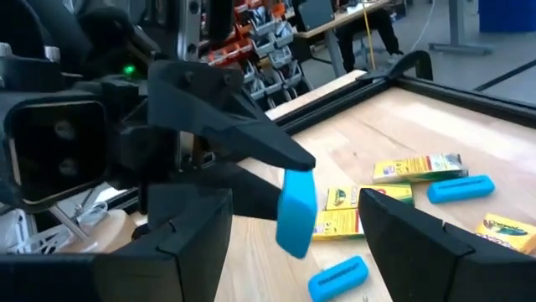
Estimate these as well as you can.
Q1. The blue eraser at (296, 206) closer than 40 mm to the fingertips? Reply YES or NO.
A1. YES

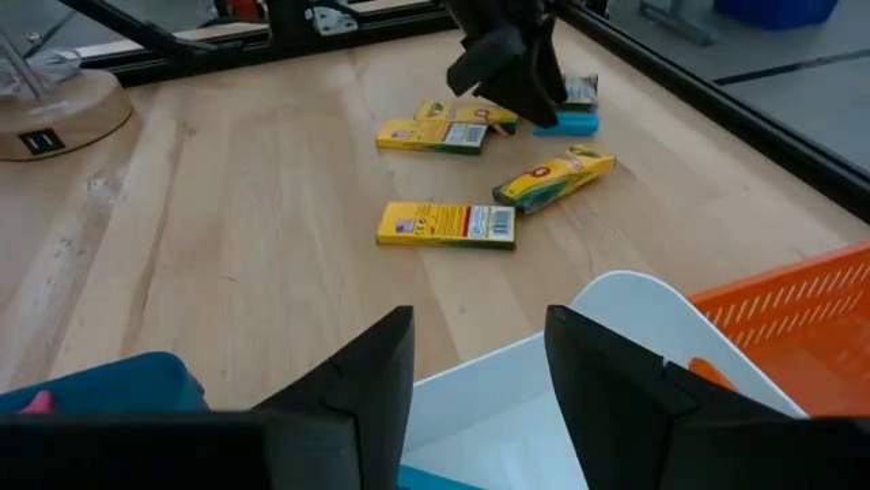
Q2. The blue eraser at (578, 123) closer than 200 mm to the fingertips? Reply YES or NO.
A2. NO

